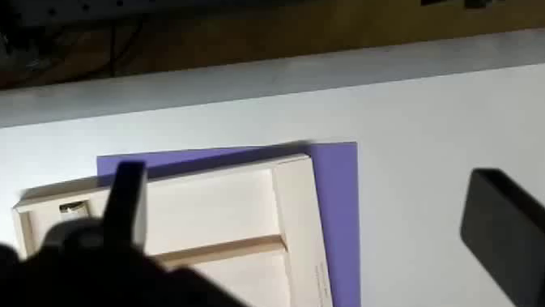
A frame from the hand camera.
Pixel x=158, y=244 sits 584 millimetres from the camera.
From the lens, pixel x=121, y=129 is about 561 millimetres away.
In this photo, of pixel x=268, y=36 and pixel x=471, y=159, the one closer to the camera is pixel x=471, y=159.
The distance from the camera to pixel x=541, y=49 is 631 millimetres.
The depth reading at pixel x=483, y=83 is 620 millimetres.
